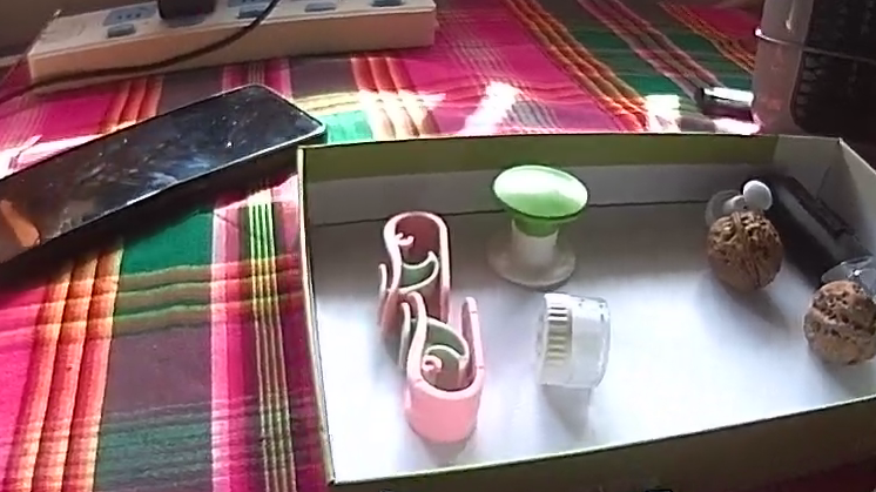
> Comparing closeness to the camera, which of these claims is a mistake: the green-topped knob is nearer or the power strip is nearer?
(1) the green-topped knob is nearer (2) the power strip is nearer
2
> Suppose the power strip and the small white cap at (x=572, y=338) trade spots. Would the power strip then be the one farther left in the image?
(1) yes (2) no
2
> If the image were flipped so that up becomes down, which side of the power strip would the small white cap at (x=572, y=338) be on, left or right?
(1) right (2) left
1
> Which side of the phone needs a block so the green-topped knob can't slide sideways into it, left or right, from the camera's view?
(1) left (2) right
2
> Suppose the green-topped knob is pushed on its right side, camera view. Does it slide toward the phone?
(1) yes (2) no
1
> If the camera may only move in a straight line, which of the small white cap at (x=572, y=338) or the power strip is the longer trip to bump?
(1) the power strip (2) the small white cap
1
